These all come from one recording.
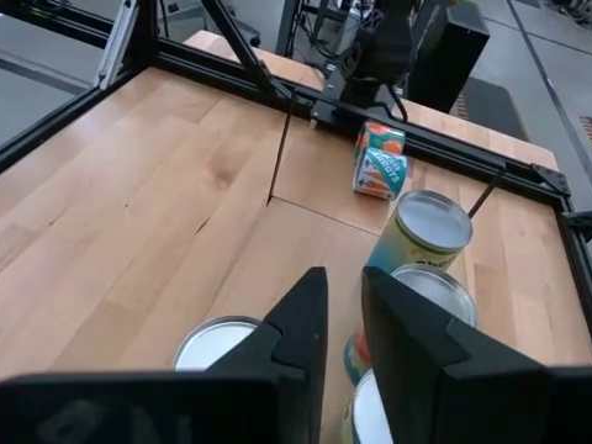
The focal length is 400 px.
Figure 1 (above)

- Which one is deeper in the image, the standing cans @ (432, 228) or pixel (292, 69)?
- Pixel (292, 69)
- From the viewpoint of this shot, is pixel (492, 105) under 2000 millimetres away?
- No
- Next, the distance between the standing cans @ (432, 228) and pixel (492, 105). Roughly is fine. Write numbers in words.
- Three thousand thirty-nine millimetres
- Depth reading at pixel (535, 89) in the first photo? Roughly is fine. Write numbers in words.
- Three thousand three hundred fifty-one millimetres
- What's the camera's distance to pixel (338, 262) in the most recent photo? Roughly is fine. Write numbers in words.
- Four hundred seven millimetres
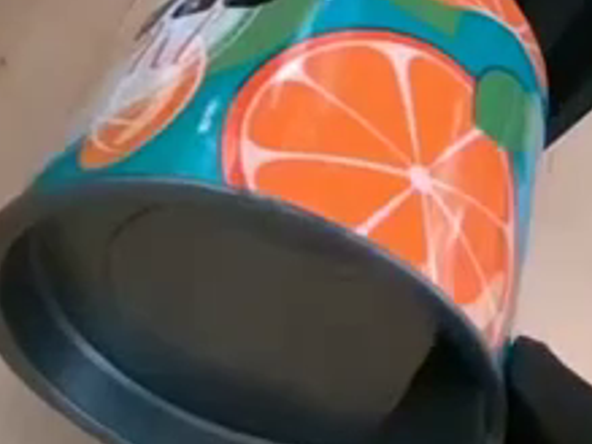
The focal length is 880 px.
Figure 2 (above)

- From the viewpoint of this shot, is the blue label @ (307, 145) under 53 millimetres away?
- No
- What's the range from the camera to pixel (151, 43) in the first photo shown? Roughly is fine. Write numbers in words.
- Six hundred fifty-two millimetres
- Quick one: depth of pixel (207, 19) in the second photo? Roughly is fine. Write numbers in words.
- One hundred ten millimetres
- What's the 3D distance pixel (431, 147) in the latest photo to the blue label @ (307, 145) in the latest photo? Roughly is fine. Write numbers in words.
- Fifteen millimetres
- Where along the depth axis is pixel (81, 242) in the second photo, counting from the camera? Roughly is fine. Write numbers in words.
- One hundred twenty-one millimetres
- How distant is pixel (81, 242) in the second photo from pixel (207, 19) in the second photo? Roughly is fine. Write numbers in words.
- Thirty-four millimetres
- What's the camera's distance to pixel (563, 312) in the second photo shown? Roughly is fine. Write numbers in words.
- One hundred eighty-six millimetres
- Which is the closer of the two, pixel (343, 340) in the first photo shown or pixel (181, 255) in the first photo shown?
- Pixel (343, 340) in the first photo shown
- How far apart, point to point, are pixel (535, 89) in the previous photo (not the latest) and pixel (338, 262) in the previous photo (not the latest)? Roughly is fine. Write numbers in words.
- Three thousand seven hundred sixty-six millimetres
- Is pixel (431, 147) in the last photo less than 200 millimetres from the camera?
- Yes
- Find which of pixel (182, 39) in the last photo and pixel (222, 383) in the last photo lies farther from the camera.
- Pixel (222, 383) in the last photo
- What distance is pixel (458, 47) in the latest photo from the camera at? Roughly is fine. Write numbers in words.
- One hundred nine millimetres
